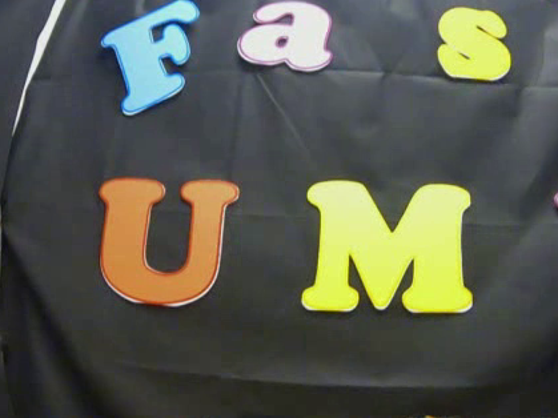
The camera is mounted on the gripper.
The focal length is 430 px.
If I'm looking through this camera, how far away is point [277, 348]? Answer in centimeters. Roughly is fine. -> approx. 75 cm
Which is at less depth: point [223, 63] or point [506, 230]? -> point [506, 230]
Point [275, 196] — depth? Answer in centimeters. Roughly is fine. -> approx. 85 cm
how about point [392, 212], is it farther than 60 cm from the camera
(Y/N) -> Y
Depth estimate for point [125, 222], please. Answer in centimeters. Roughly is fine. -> approx. 86 cm
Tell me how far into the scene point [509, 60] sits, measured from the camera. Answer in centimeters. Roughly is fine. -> approx. 88 cm
